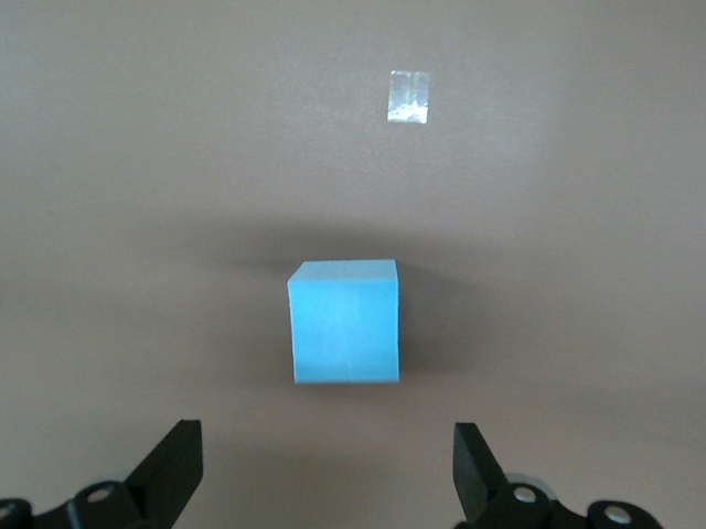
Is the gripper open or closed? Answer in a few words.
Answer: The gripper is open.
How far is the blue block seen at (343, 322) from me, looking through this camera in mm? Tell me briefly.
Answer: Depth: 210 mm.
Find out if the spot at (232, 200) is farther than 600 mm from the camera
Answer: No.
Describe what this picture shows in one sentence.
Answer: A blue block sits on a plain grey-brown surface in front of two black gripper fingers, with a small shiny silvery patch on the surface beyond it.
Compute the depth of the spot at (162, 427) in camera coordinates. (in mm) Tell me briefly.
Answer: Depth: 309 mm.
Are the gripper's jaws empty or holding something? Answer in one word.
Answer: Empty
